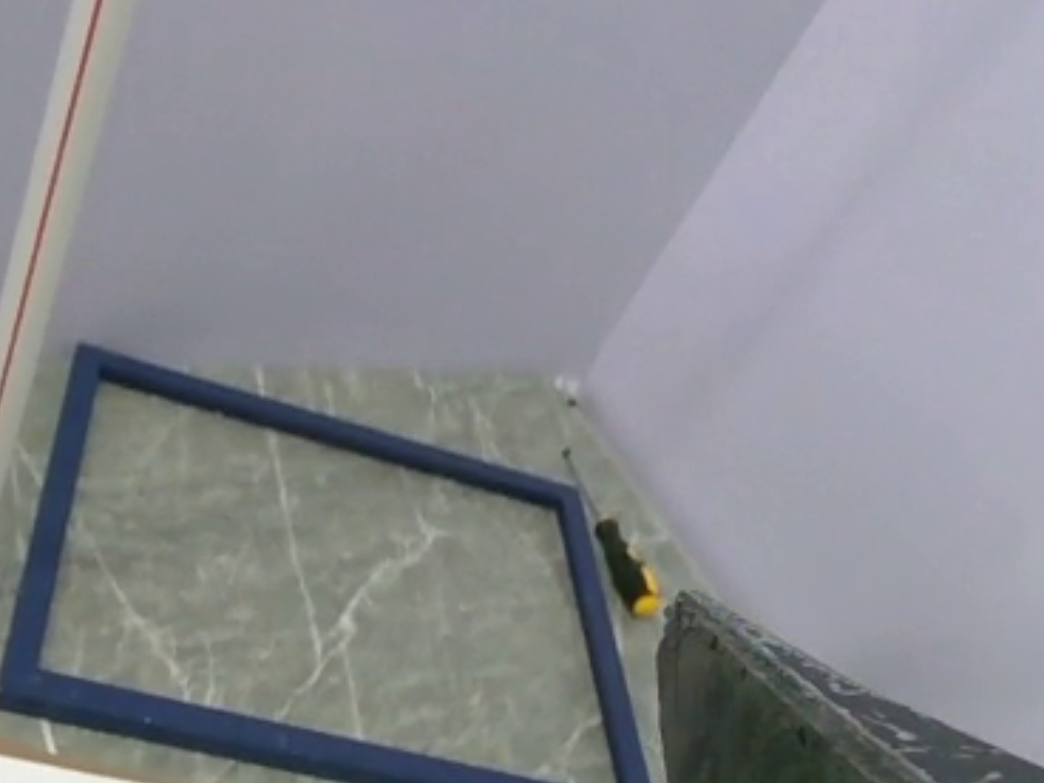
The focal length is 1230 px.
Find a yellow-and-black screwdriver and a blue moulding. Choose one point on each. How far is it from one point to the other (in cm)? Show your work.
Yellow-and-black screwdriver: at (636, 582), depth: about 98.1 cm
Blue moulding: at (60, 696), depth: about 70.1 cm
Gap in the image plane: about 39.8 cm
Depth gap = 98.1 - 70.1 = 28.0 cm
Straight-line distance = sqrt(gap in the image plane^2 + depth gap^2) = sqrt(39.8^2 + 28.0^2) = 48.7 cm
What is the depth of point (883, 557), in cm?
96.6
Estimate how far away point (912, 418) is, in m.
0.94
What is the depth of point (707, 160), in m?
1.08
